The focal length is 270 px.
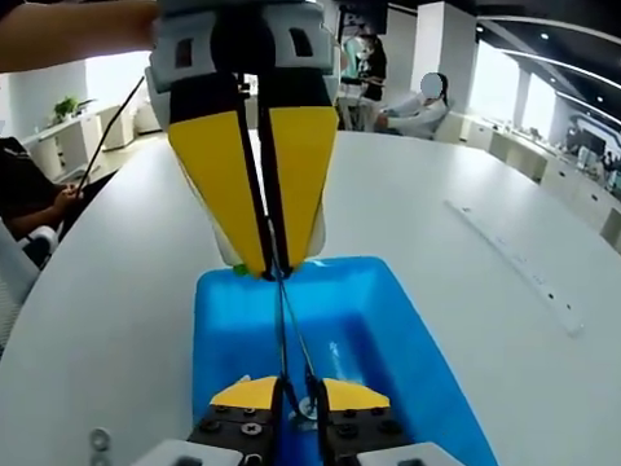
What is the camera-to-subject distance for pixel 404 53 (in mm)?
3545

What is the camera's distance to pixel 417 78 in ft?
12.02

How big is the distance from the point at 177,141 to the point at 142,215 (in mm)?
302

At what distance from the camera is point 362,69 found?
5.562 ft

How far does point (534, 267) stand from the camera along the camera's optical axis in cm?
28.0

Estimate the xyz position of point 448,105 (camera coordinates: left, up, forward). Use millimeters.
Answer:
(-1148, 1088, 1910)

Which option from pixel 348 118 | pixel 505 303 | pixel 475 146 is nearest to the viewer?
pixel 505 303

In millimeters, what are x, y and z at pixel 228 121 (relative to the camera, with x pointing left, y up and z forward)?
(24, 33, 73)

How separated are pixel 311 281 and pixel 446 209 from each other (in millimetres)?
307

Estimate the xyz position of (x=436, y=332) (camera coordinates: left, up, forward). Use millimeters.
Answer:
(-103, -78, 194)

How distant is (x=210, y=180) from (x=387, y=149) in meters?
0.65

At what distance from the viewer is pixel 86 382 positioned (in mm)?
122

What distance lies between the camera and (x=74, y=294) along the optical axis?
186 mm

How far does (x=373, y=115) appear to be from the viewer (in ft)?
6.87

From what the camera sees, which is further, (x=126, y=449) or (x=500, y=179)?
(x=500, y=179)

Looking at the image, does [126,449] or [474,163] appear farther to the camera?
[474,163]

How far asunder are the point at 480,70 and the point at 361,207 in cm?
489.1

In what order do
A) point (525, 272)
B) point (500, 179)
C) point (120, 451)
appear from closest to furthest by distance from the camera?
point (120, 451) → point (525, 272) → point (500, 179)

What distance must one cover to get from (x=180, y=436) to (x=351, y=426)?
0.374 feet

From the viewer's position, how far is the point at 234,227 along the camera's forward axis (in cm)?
6.9

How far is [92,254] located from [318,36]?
12.03 inches

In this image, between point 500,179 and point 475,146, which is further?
point 475,146

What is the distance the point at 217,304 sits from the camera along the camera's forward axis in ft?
0.53
